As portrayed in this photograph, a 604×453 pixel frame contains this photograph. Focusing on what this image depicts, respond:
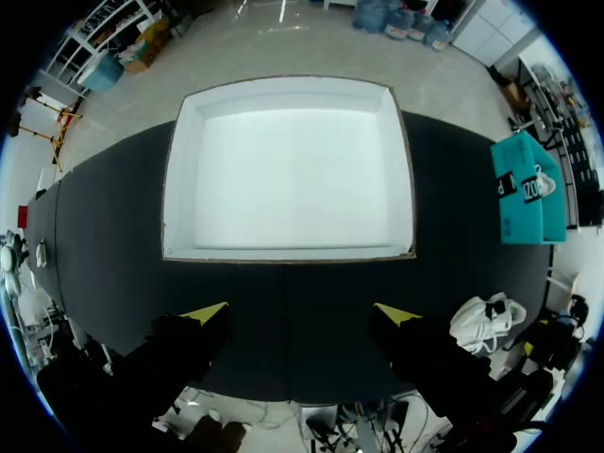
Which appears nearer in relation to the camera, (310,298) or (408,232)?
(408,232)

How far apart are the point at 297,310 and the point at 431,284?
285 millimetres

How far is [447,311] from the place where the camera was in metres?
0.35

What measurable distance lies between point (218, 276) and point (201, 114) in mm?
334

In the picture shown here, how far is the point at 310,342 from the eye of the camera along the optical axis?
0.35 meters

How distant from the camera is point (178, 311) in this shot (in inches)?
13.91

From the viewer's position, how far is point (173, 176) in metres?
0.27

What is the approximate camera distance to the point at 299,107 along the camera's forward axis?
34.4 centimetres

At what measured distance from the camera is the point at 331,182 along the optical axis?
0.35m

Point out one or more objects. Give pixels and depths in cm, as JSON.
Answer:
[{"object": "white box", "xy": [288, 170], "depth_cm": 35.1}]

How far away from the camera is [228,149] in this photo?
0.35 metres

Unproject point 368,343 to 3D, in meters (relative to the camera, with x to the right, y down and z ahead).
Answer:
(0.136, 0.233, 0.350)

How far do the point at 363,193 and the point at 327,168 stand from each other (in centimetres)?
8.2

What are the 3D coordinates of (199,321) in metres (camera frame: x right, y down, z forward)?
(-0.044, 0.039, 0.071)

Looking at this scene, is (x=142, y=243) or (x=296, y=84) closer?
(x=296, y=84)

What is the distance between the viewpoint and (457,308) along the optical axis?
347mm

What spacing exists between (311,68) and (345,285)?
57.5cm
